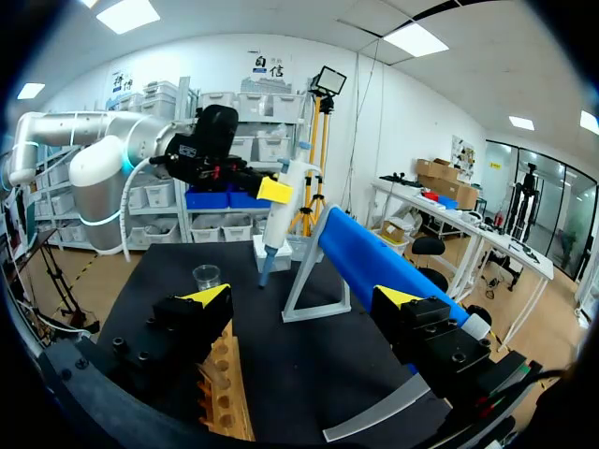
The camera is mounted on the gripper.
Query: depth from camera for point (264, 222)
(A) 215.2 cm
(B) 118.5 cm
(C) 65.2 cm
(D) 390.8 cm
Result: (A) 215.2 cm
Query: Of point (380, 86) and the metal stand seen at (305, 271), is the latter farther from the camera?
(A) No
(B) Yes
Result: (A) No
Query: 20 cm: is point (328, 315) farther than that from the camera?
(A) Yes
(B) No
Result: (A) Yes
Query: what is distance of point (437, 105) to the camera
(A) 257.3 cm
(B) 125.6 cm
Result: (A) 257.3 cm
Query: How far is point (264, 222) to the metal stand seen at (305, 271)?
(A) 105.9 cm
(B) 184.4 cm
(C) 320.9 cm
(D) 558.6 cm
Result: (B) 184.4 cm
